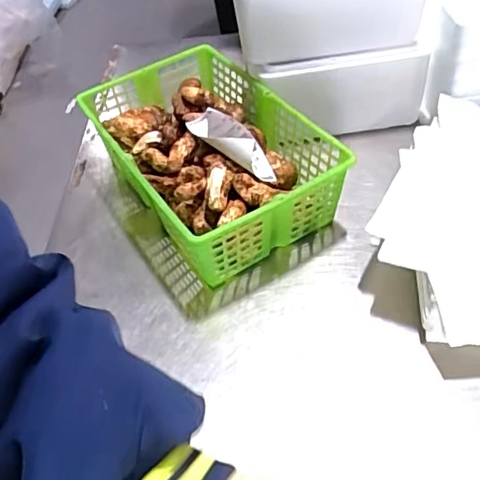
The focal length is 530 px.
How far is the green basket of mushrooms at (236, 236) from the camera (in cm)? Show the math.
Opposite edges: (159, 61), (295, 241)
Physical span ≈ 30.5 cm
Span in the image = sqrt((295 - 159)^2 + (241 - 61)^2) = 226 px
Depth = focal length * physical span / span in the image = 530 * 30.5 / 226 = 71.5 cm
